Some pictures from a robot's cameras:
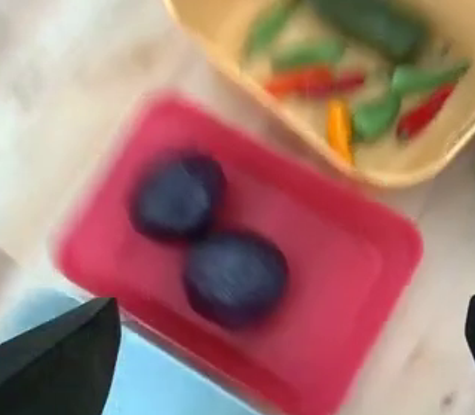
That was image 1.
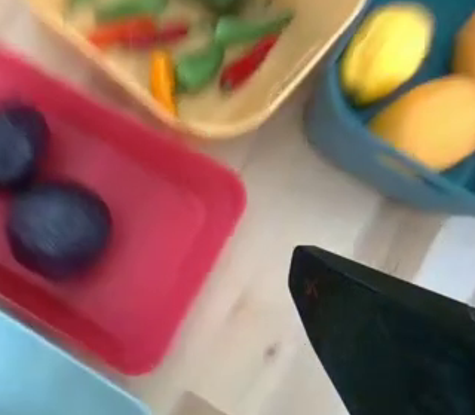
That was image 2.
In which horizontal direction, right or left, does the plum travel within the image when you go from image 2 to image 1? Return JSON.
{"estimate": "right"}
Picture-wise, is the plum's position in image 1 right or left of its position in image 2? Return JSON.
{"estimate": "right"}
